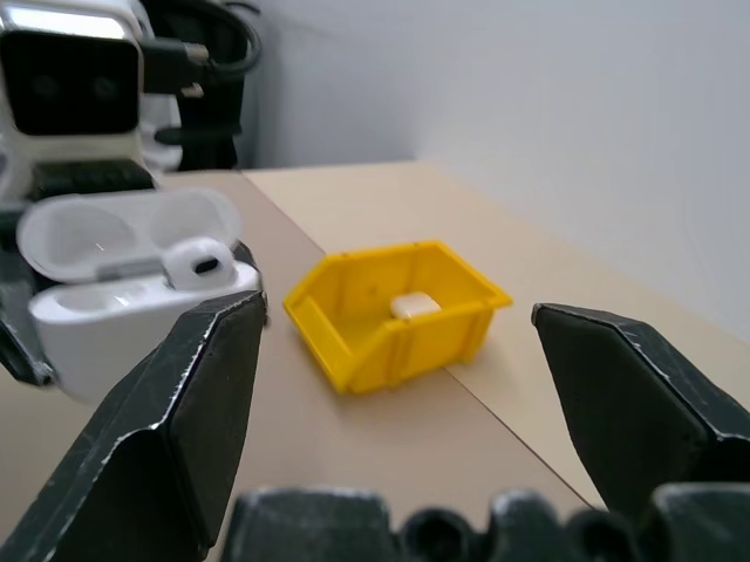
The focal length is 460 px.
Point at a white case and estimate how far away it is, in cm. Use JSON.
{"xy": [413, 305], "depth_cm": 45.0}
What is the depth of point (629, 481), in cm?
7.0
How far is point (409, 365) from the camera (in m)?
0.377
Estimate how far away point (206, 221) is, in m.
0.134
